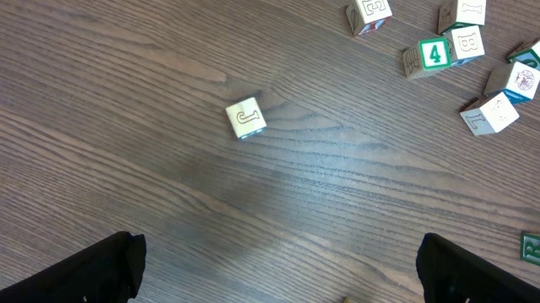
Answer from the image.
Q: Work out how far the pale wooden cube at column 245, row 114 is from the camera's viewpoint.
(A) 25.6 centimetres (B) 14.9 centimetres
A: (A) 25.6 centimetres
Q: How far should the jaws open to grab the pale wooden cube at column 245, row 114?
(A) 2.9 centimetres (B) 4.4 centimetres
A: (A) 2.9 centimetres
